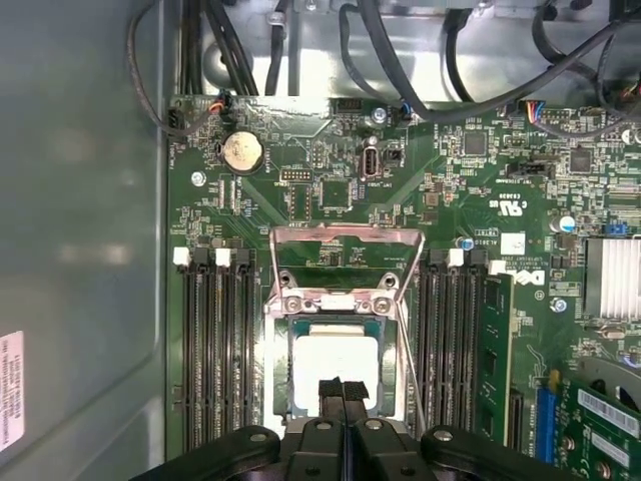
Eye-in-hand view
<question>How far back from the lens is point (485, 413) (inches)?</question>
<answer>About 8.0 in.</answer>
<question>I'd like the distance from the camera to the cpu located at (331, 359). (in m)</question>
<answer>About 0.207 m.</answer>
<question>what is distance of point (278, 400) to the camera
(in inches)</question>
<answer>About 8.4 in.</answer>
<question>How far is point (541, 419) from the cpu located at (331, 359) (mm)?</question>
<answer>About 121 mm.</answer>
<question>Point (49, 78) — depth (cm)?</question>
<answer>About 11.7 cm.</answer>
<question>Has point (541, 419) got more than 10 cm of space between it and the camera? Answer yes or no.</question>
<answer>Yes.</answer>
